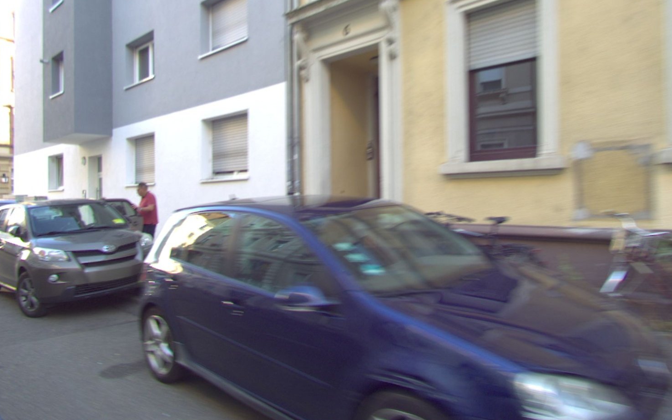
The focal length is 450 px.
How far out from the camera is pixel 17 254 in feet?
20.7

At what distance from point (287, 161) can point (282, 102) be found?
106 cm

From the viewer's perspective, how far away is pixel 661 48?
4.48 meters

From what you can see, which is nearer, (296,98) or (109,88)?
(296,98)

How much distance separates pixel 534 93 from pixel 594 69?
19.4ft

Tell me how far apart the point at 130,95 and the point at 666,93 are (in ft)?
41.1

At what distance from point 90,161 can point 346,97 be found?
10.6 m

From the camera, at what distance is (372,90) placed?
8.75 metres

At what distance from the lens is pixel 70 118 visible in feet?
42.8

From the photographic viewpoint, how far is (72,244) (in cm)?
611

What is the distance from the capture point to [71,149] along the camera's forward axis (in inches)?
633

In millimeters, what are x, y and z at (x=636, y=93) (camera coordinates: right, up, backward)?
(3151, 1181, -4652)

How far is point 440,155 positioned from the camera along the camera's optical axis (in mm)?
6235

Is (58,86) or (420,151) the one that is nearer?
(420,151)

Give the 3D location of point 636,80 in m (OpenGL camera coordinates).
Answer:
(3.14, 1.32, -4.64)

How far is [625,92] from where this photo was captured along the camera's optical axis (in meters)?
4.71

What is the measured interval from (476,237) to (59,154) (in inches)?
697

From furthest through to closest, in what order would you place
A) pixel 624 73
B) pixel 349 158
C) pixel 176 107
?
pixel 176 107 > pixel 349 158 > pixel 624 73

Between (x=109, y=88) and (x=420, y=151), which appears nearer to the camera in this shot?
(x=420, y=151)

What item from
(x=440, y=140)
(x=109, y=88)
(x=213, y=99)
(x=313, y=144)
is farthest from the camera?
(x=109, y=88)

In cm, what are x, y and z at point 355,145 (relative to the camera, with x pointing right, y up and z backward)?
(37, 120, -854)

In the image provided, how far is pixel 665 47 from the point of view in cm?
445

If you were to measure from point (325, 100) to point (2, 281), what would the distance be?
587 centimetres
